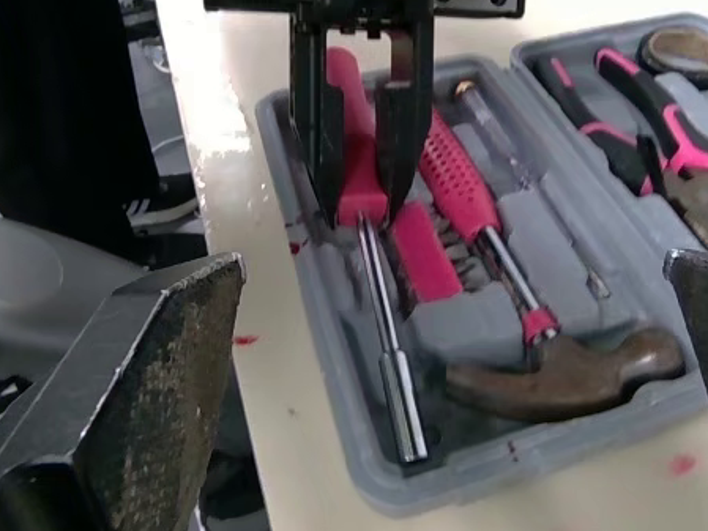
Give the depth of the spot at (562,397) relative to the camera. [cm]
18 centimeters
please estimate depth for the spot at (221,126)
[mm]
310 millimeters
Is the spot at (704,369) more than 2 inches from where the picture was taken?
Yes
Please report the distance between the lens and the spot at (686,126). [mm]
256 millimeters
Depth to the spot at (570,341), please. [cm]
19 centimeters
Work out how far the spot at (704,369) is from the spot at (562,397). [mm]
98 millimeters
